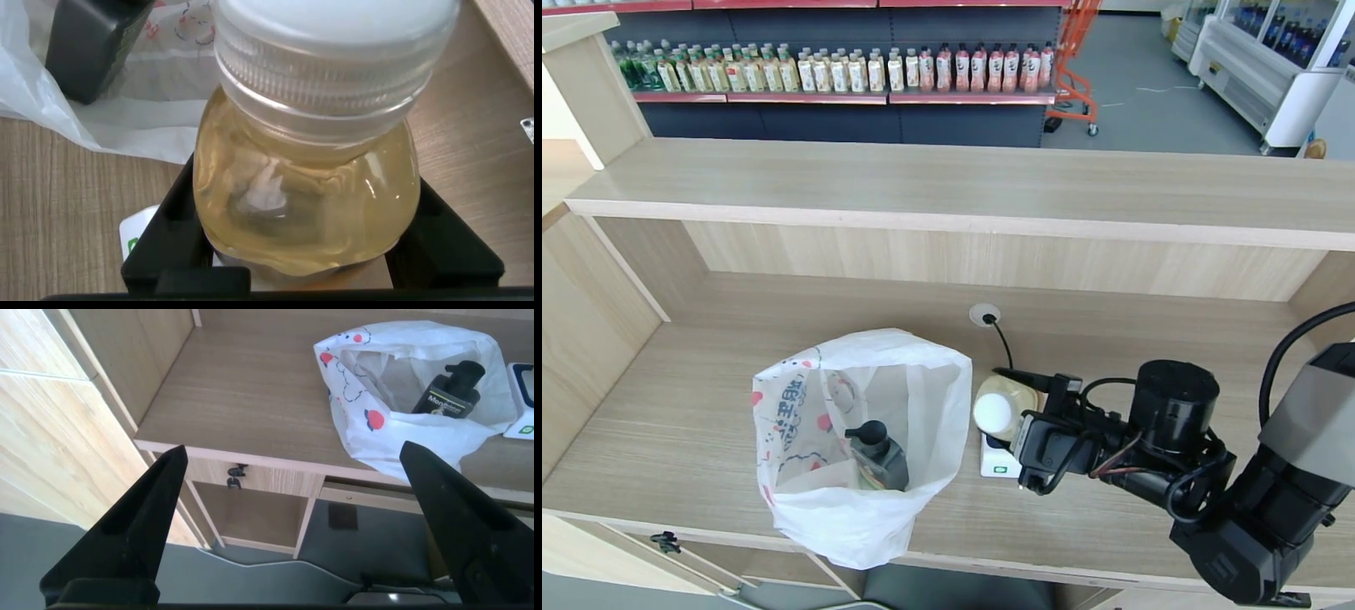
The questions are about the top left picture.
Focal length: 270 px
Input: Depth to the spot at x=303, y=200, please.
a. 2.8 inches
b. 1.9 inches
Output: a
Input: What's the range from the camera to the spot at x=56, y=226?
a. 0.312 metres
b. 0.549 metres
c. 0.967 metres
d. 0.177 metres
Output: d
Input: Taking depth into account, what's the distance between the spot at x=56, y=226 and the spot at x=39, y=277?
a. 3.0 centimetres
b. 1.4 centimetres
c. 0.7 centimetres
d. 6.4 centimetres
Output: a
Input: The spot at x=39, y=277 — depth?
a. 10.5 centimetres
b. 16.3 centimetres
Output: b
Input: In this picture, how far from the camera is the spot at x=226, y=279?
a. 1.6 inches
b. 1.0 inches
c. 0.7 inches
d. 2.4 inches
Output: d
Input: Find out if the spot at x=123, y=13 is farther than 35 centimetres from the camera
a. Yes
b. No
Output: b
